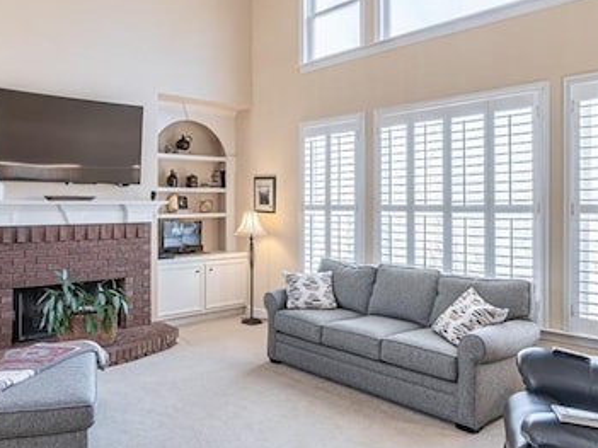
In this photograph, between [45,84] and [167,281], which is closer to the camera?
[45,84]

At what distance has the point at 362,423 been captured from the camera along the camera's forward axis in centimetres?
372

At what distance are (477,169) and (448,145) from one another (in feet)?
1.24

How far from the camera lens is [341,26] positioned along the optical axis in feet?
20.9

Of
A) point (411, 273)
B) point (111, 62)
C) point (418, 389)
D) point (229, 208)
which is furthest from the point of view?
point (229, 208)

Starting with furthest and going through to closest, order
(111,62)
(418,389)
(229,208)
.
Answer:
(229,208), (111,62), (418,389)

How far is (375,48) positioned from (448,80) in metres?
0.99

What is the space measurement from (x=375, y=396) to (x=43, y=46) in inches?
185

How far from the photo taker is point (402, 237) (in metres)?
5.59

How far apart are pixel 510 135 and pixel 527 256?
1051mm

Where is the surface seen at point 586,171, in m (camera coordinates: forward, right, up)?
(4.41, 2.23, 0.40)

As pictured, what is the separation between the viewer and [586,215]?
4.41 meters

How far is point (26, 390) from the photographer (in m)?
2.78

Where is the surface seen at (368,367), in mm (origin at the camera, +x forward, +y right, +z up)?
(4231, 536, -1125)

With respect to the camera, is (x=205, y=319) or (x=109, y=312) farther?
(x=205, y=319)

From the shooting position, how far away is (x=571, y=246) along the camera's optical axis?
14.7 ft

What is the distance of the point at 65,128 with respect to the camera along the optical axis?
18.1ft

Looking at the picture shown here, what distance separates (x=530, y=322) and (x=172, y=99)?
4775 millimetres

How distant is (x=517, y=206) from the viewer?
188 inches

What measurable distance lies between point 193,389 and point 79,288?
216cm

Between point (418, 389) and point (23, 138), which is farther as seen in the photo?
point (23, 138)

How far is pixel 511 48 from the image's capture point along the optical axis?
486cm

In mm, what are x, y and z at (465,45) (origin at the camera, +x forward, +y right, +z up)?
(5144, 1513, 1633)
